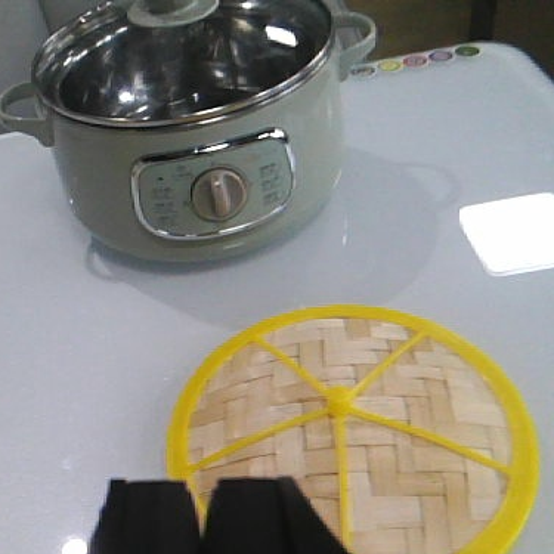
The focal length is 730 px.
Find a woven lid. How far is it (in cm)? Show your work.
Pixel: (398, 427)
Edges: (203, 363), (527, 514)
Size in pixels = √((527 - 203)² + (514 - 363)²) = 357 px
True size ≈ 21.8 cm
Depth = focal length · true size / size in pixels = 730 · 21.8 / 357 = 44.6 cm
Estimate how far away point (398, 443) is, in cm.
41.7
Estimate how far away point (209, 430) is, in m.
0.46
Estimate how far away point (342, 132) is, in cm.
59.4
